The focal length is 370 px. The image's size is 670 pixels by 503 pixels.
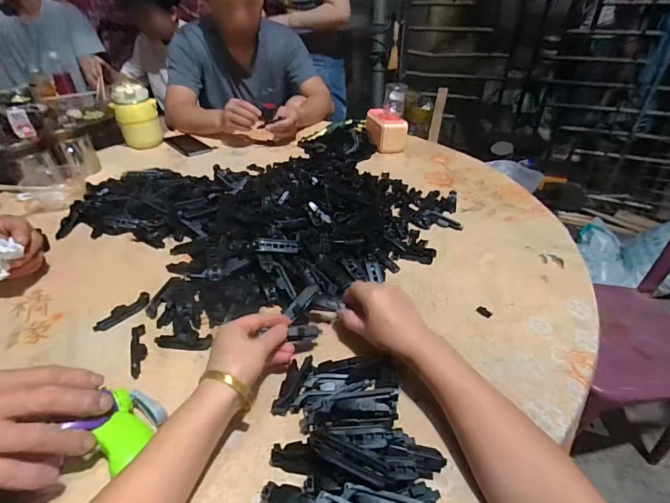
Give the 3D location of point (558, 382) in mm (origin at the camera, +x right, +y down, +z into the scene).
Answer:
(251, 147, 409)

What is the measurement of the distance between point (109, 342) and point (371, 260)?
36.3cm

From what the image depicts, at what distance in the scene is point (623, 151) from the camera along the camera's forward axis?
1.491 metres

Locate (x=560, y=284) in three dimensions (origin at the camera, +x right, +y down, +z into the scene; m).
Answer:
(0.325, 0.047, 0.526)

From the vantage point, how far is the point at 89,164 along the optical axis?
2.782 ft

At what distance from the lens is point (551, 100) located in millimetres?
2044

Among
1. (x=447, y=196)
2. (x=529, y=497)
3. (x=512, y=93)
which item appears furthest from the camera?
(x=512, y=93)

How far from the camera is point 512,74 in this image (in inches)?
71.63

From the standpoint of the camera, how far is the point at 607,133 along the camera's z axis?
5.130 ft

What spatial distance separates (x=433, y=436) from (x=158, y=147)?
93.3cm

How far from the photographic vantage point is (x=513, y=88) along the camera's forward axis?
1.820 m

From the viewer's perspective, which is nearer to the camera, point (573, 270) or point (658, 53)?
point (573, 270)

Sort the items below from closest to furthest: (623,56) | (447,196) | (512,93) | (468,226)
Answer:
(468,226) → (447,196) → (623,56) → (512,93)

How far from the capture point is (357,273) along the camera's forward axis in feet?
1.689

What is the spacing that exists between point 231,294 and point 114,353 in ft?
0.500

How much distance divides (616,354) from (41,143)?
142.5 centimetres

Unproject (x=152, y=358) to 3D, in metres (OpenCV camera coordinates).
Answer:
(-0.219, 0.128, 0.441)

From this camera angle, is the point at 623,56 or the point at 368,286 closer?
the point at 368,286

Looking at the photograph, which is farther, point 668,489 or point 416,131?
point 416,131

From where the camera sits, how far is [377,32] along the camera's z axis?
1.817 meters

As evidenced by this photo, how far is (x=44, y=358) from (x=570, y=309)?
67.0 centimetres

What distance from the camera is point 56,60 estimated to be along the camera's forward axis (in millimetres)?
1440

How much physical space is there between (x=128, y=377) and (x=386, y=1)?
1.904m
